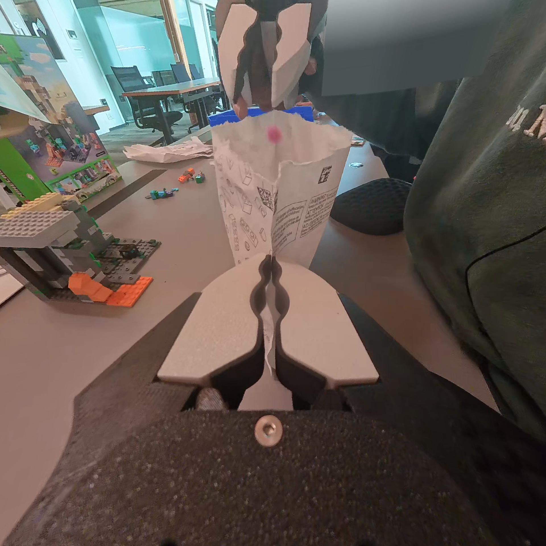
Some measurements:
less depth (the white paper bag seen at 298,189 vs the brick build seen at 68,251)	white paper bag
point 241,292 depth (cm)	9.5
distance from camera to point 273,138 (cm)	15.9
the green toy box seen at 44,142 vs point 252,202 farther	green toy box seen at 44,142
